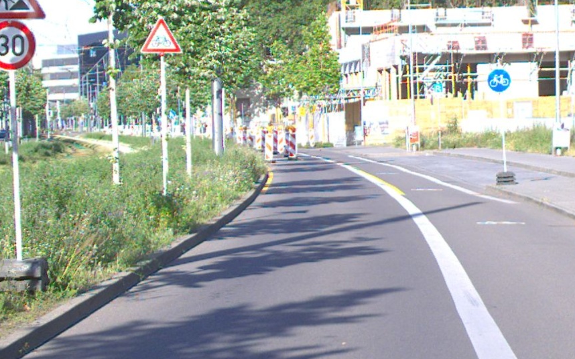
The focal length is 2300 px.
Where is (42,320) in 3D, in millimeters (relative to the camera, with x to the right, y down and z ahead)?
(-1806, 1033, 17081)

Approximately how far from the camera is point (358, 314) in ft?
62.3

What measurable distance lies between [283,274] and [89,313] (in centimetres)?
621

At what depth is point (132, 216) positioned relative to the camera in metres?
25.7

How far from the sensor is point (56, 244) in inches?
865

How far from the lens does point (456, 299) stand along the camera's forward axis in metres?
20.4

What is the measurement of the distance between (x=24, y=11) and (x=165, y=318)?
275cm

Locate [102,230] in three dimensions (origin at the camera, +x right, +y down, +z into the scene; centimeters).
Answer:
(-190, 52, 2369)

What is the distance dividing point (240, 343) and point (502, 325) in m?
2.46

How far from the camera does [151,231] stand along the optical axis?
82.3 ft

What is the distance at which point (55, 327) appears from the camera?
16336 millimetres

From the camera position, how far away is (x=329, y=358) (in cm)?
1514

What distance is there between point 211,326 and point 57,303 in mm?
1241

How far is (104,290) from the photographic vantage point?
20068 mm

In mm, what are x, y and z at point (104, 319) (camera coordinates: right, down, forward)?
(-1446, 1097, 18218)

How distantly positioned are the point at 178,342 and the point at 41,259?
18.3 feet

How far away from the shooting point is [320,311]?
1923 cm
